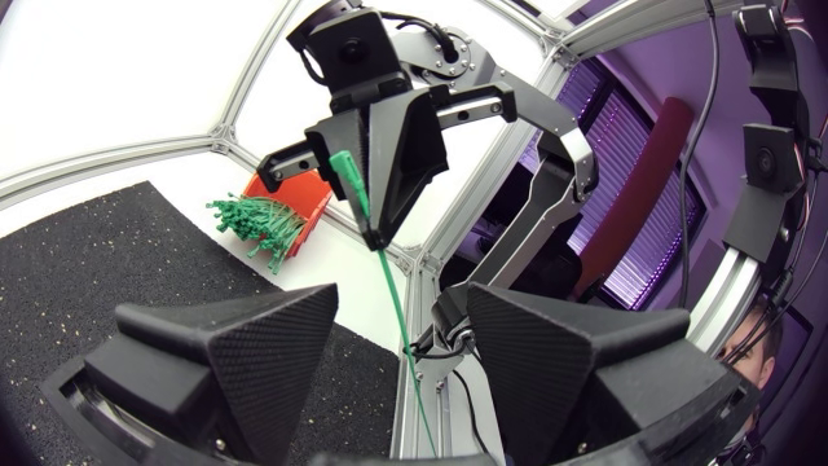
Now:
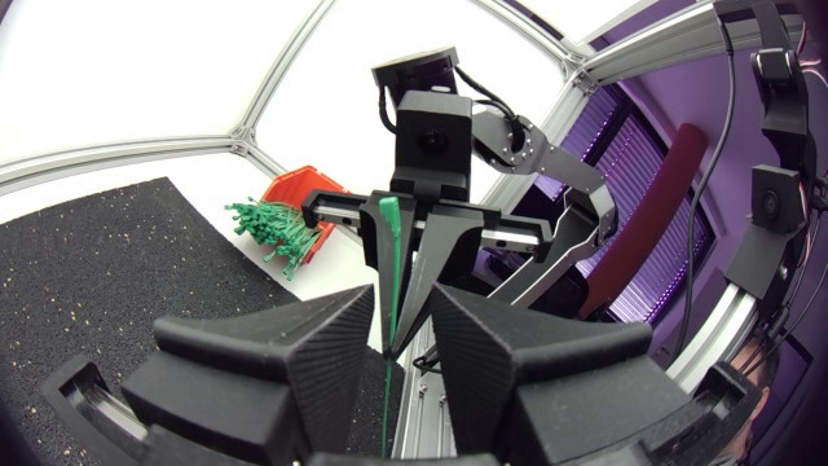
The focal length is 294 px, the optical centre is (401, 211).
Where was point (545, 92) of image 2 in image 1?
[525, 69]
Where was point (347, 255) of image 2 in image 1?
[334, 246]
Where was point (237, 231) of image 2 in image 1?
[220, 228]
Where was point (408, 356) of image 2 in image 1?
[401, 344]
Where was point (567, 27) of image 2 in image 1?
[543, 4]
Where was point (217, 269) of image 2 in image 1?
[203, 269]
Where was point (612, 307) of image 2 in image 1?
[607, 283]
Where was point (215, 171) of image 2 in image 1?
[196, 171]
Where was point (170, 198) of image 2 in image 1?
[152, 202]
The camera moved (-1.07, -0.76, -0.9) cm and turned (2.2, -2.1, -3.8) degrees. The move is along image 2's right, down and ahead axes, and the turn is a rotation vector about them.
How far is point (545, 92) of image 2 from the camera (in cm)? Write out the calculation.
Same point in image 1: (525, 69)
Lens distortion: too large to triangulate
Depth ≈ 68.9 cm
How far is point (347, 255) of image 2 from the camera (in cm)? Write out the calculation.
Same point in image 1: (334, 246)
Lens distortion: small
Without the rotation = (334, 246) rotated by (-2.2, 2.1, 3.8) degrees = (342, 253)
Shift in x = 342 - 347 = -5 px, too small to triangulate
Depth ≈ 70.9 cm
